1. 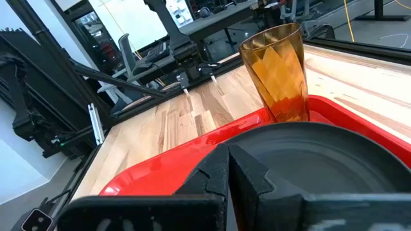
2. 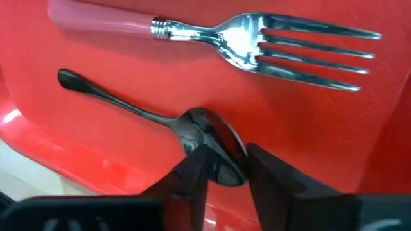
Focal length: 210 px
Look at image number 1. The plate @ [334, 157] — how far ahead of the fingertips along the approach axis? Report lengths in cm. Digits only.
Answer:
13.7
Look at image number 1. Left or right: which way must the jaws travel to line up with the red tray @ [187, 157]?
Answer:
left
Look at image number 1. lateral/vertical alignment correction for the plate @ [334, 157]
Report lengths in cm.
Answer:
15.1 right / 9.0 down
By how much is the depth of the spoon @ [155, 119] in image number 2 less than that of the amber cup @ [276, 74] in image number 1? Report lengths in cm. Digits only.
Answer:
15.2
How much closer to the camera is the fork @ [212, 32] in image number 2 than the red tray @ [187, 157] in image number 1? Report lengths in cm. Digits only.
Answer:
30.2
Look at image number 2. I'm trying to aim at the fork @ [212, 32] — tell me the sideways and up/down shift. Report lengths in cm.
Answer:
0.9 left / 5.8 up
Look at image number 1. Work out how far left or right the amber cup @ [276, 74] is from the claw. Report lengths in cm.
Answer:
8.5 right
